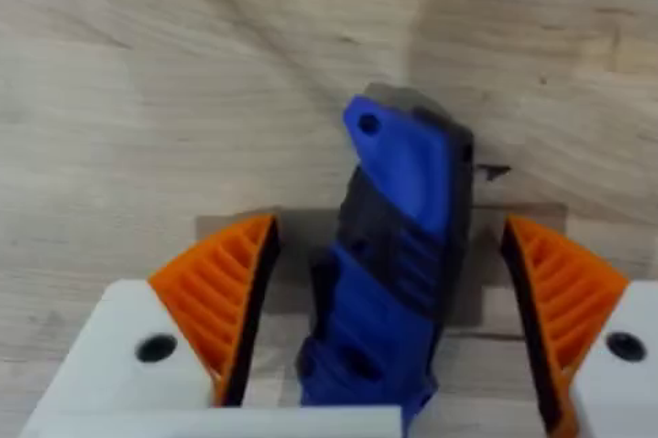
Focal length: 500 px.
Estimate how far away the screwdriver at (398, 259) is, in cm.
17.5
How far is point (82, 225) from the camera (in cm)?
20.0
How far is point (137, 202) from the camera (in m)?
0.197
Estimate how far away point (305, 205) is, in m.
0.199
